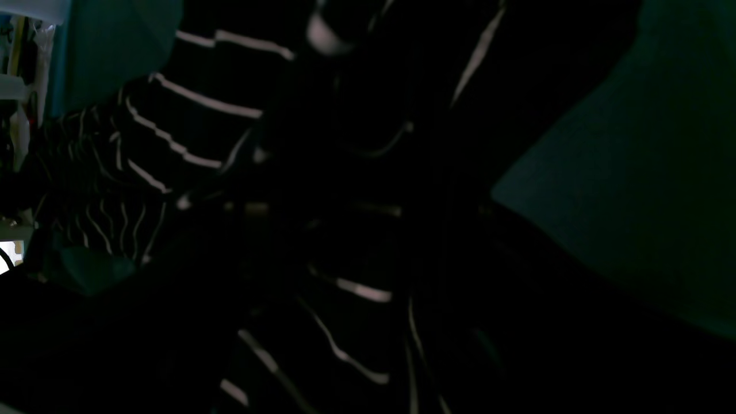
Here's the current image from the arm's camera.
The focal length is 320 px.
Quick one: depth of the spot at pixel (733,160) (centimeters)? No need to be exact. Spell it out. seven centimetres
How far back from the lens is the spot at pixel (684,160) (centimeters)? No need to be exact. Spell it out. eight centimetres
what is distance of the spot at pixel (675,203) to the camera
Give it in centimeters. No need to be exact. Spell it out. eight centimetres
